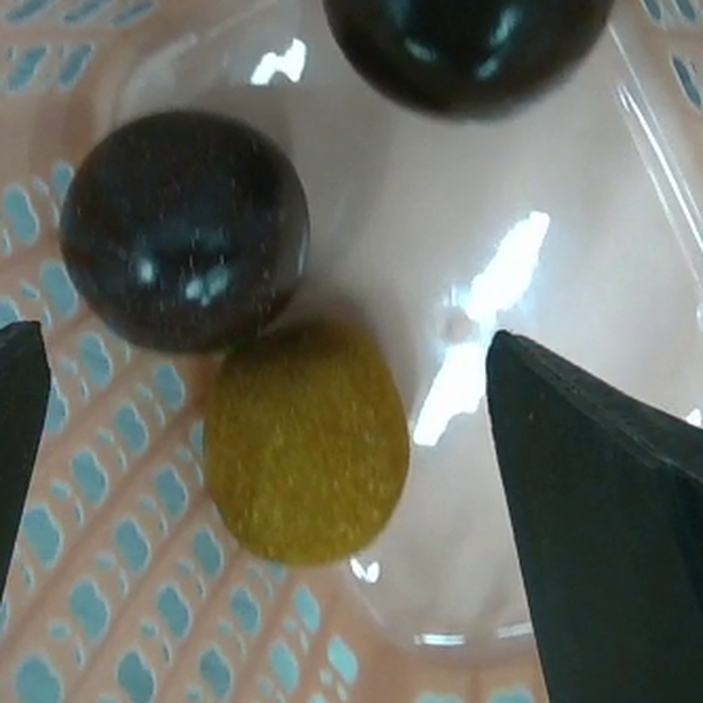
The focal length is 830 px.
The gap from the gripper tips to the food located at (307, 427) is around 76 millimetres.
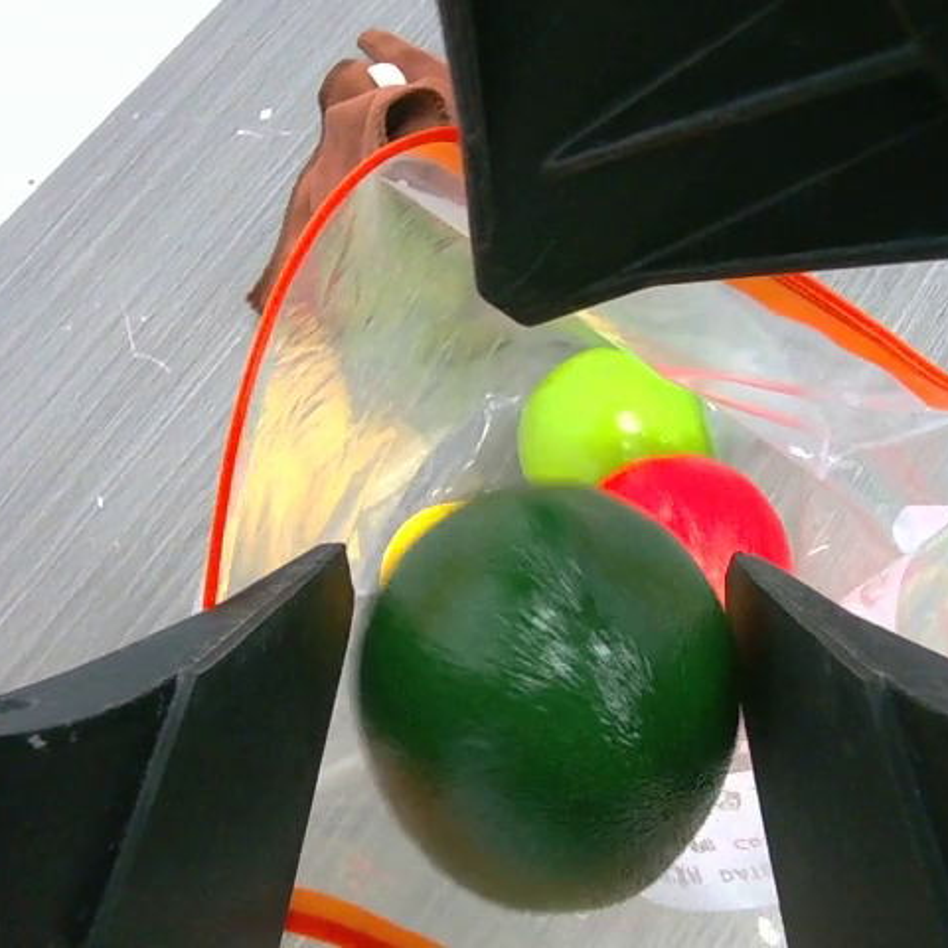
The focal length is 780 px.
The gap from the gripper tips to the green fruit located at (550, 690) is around 41 millimetres.
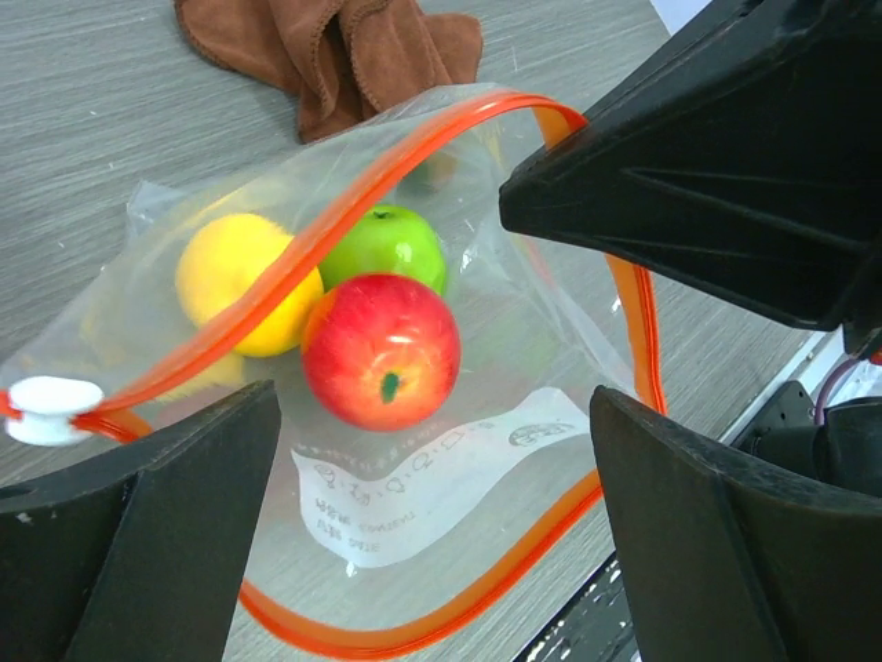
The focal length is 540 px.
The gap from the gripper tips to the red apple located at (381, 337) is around 97 millimetres.
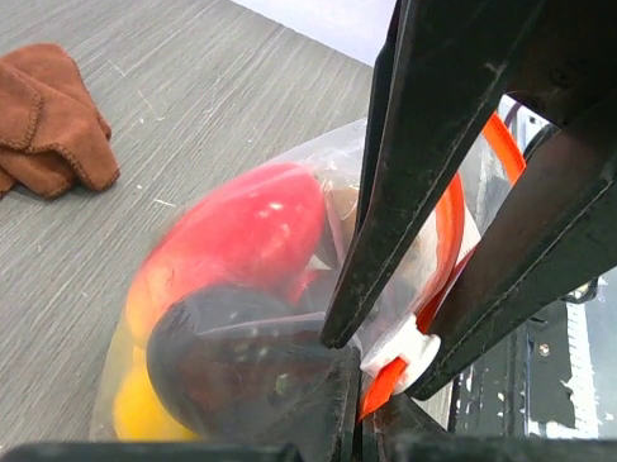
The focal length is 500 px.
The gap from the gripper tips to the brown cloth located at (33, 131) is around 338 millimetres.
